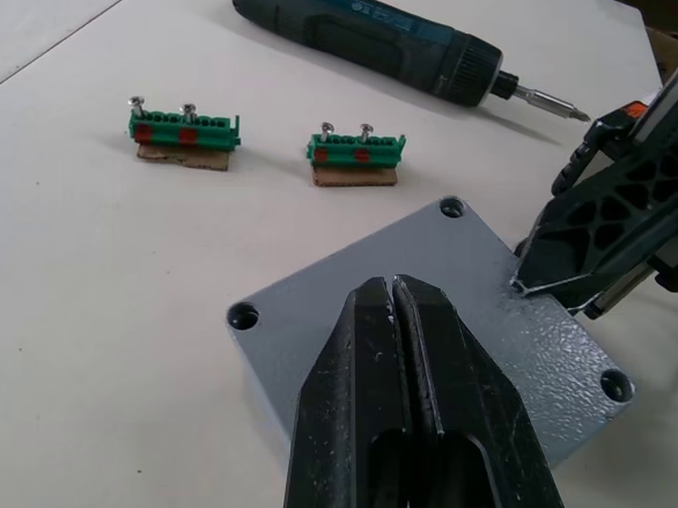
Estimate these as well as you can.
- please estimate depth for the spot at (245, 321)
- 11.4 centimetres
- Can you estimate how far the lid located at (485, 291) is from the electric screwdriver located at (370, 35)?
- 20.7 centimetres
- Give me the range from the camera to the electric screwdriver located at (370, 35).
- 26.7 centimetres
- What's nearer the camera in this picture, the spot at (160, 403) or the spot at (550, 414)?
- the spot at (550, 414)
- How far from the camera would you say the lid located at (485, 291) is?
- 11.5 centimetres
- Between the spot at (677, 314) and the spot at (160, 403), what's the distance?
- 23.0 centimetres
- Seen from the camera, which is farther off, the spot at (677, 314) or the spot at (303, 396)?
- the spot at (677, 314)
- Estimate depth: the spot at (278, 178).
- 22.3 centimetres
